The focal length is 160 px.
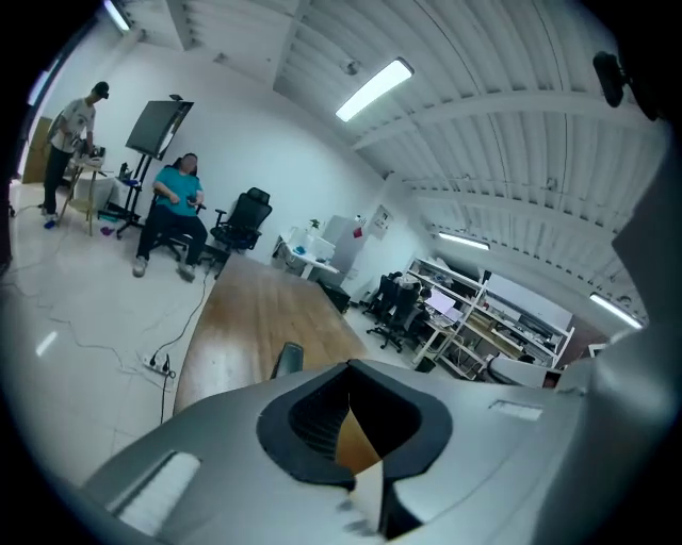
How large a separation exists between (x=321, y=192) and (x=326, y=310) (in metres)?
2.07

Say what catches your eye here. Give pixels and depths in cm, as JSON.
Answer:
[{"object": "handset", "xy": [285, 360], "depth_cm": 26.4}, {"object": "table", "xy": [255, 309], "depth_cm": 43.9}]

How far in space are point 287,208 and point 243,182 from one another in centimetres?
68.2

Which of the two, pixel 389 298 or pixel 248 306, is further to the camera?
pixel 389 298

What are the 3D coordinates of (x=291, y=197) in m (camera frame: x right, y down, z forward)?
(-0.739, -1.081, 2.073)

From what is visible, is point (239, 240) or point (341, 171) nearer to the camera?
point (239, 240)

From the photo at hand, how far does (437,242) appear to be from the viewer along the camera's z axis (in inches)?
148.55

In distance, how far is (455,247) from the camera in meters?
3.38

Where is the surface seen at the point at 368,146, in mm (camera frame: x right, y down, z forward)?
(393, -2068, 2172)

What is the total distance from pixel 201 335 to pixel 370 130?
8.997 ft

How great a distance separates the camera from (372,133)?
177.1 cm

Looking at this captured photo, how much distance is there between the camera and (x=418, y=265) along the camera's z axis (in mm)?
3687

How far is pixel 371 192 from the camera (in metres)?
2.61

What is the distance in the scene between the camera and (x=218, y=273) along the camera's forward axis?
158.8cm

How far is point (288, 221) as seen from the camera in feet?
7.16

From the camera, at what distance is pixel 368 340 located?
2161 mm

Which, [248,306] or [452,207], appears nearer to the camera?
[248,306]

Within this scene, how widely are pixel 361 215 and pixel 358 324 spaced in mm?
1854
